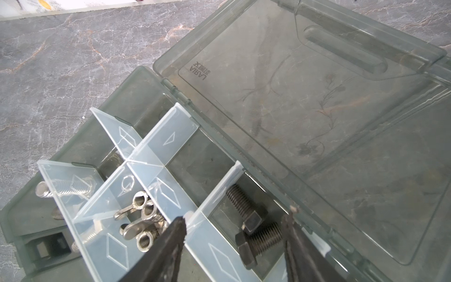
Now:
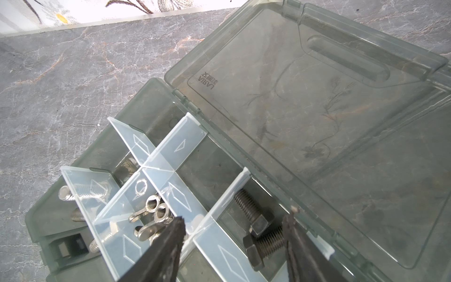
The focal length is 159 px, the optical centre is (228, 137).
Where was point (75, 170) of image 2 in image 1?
[55, 164]
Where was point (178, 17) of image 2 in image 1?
[169, 5]
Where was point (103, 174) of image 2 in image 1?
[87, 169]
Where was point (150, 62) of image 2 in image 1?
[139, 52]
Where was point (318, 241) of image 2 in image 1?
[313, 238]
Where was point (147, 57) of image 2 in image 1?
[136, 46]
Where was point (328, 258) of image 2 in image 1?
[324, 256]
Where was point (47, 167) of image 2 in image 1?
[27, 162]
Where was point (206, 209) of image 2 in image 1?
[197, 206]
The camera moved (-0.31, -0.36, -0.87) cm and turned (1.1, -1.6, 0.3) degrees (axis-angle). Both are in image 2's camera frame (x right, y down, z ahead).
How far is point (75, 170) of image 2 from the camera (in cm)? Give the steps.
In image 1: (55, 164)
Lens distortion: small
Corrected for the turn = (55, 164) rotated by (-1.1, 1.6, -0.3) degrees = (64, 167)
Shift in x = 64 - 75 = -11 px
Pixels from centre = 64 - 228 = -164 px
Depth = (focal length · move right - pixels from centre · move ahead) / shift = (159 · (-0.31) - (-164) · (-0.87)) / (-11) = (-49.29 - 142.68) / (-11) = -191.97 / (-11) = 17.5 cm
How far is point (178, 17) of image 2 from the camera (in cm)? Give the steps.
In image 1: (169, 5)
Lens distortion: small, but non-square pixels can throw off triangulation
Estimated depth ≈ 28.4 cm
